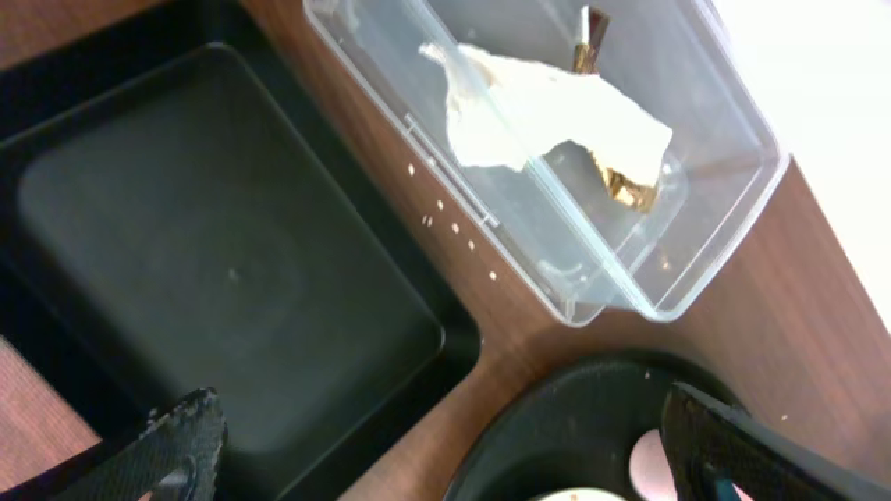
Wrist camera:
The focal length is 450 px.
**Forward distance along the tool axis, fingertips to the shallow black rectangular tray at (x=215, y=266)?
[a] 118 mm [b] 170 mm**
[b]

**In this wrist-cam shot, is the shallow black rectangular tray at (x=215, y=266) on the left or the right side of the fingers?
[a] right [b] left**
[b]

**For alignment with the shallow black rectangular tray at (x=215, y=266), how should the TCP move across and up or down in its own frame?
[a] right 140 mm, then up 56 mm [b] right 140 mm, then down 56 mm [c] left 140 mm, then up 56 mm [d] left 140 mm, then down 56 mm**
[d]

